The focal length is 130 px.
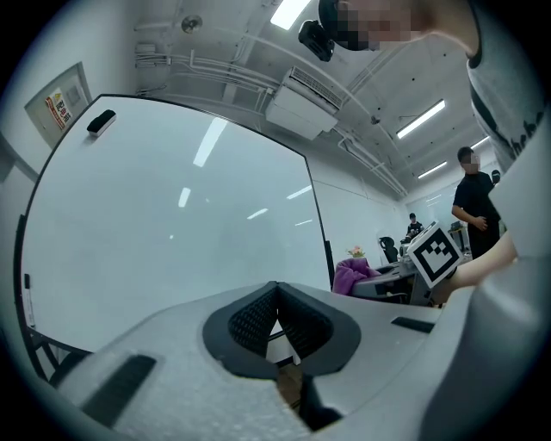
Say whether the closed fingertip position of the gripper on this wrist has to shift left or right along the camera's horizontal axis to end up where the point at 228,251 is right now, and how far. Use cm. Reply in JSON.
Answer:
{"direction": "left", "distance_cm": 13.5}

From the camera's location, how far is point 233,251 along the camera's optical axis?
0.37 m

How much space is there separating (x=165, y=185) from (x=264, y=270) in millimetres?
393

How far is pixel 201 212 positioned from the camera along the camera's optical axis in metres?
0.35

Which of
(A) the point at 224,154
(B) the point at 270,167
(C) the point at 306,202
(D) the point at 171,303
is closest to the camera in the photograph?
(D) the point at 171,303

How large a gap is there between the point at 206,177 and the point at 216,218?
0.457ft

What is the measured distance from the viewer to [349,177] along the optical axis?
7.886 ft

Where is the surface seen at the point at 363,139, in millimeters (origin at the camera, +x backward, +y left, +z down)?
(-2373, -2092, -1813)

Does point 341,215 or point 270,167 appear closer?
point 270,167

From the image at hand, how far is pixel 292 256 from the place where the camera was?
1.595 feet

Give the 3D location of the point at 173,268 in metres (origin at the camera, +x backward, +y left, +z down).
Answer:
(-0.264, 0.244, 0.125)

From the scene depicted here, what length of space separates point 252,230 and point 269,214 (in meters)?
0.10

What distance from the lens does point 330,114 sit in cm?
148.4

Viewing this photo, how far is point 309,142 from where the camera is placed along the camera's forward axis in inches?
83.03

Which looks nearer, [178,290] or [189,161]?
[178,290]

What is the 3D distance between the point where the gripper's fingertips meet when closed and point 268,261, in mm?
326

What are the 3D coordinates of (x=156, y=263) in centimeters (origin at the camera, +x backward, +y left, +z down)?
(-24.2, 28.0, 11.1)

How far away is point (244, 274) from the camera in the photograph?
0.36 m

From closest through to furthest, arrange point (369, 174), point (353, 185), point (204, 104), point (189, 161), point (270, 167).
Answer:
point (189, 161), point (270, 167), point (204, 104), point (353, 185), point (369, 174)

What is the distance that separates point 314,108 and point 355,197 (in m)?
1.72

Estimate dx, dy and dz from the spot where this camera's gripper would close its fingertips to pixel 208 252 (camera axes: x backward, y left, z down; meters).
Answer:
(-0.217, 0.181, 0.042)

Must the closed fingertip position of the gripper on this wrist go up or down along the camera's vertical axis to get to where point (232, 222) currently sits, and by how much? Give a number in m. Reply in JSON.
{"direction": "up", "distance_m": 0.038}

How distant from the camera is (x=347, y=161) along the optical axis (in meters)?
2.64

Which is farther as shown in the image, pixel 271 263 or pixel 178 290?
pixel 271 263

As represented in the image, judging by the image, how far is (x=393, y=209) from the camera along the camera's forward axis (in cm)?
330.7

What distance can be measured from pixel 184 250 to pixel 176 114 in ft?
1.74

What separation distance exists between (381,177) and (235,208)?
394.6 cm
